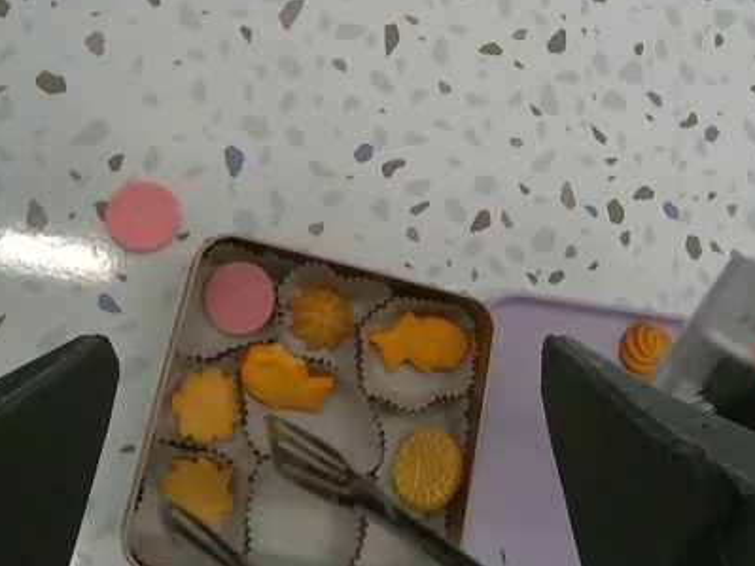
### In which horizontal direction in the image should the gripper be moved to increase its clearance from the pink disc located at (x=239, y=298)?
right

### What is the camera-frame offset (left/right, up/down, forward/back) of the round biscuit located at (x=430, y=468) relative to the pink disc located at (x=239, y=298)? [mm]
right 114, down 101 and back 3

